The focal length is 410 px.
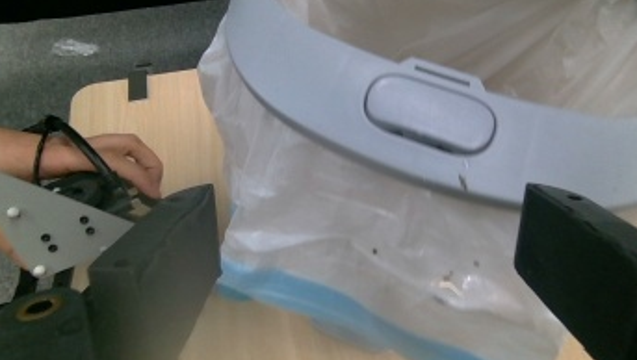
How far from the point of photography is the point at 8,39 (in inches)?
56.46

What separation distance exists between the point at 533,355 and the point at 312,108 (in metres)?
0.111

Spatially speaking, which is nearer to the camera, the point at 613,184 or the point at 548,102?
the point at 613,184

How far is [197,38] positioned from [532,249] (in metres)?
1.529

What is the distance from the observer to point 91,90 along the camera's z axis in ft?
1.523

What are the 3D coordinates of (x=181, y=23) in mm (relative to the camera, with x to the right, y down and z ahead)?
(-500, -574, 1488)

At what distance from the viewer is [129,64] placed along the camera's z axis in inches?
54.44

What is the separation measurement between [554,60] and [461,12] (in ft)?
0.223

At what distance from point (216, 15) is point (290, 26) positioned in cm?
151.6

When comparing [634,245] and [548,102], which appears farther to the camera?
[548,102]

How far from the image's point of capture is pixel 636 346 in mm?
65

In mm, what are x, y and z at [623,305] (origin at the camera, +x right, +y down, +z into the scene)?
(51, 21, 66)

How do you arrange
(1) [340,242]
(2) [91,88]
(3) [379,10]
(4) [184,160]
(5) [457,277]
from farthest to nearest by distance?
(2) [91,88] > (4) [184,160] > (3) [379,10] > (1) [340,242] > (5) [457,277]

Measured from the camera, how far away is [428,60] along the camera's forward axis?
30.8 centimetres

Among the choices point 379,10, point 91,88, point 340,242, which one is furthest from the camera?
point 91,88

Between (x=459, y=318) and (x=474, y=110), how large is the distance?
74mm

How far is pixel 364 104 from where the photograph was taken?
12.9cm

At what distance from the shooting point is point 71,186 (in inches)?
10.25

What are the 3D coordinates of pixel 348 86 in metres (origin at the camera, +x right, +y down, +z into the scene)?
(0.010, -0.031, 0.133)

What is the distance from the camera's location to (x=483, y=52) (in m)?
0.283

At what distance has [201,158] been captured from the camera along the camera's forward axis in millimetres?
417

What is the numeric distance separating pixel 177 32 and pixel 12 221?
1.395 metres

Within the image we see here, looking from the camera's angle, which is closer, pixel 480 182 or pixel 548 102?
pixel 480 182
